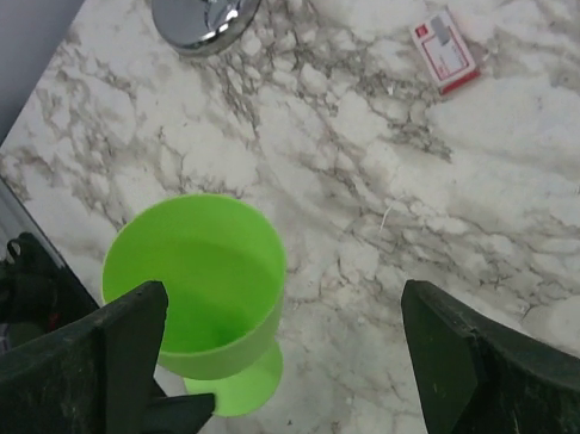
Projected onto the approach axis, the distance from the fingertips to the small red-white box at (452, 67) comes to 28.0 cm.
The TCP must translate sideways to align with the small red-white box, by 13.8 cm right.
